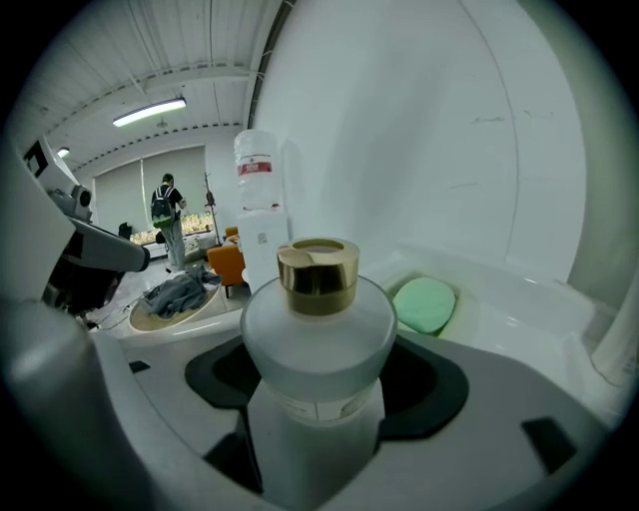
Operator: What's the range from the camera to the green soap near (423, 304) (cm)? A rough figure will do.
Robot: 13 cm
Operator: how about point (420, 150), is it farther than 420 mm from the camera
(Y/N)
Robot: N
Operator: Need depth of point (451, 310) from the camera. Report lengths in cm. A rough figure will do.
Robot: 12 cm
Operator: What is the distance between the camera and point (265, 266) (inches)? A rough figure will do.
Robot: 35 in
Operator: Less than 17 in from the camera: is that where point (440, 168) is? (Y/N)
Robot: Y
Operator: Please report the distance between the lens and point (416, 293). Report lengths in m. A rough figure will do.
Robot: 0.14 m
